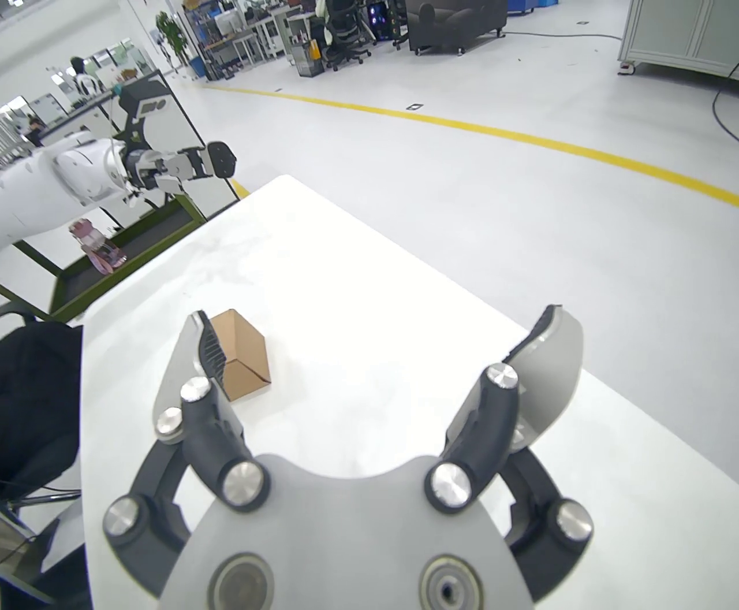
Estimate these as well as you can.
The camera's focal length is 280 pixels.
The camera sees the surface at (269, 48) at a depth of 160.5 in.
Looking through the camera, the surface at (105, 461) is about 14.0 in away.
The distance from the camera to the surface at (497, 456) is 2.4 in.
Of the surface at (304, 136) and the surface at (336, 288), the one farther from the camera is the surface at (304, 136).
The camera sees the surface at (525, 307) at a depth of 39.8 in.
The range from the camera to the surface at (338, 159) is 79.7 in.
The surface at (269, 48) and the surface at (525, 307) are 208.3 in apart.
Measured in 3D, the distance from the surface at (105, 461) to the surface at (338, 159) is 80.9 in.
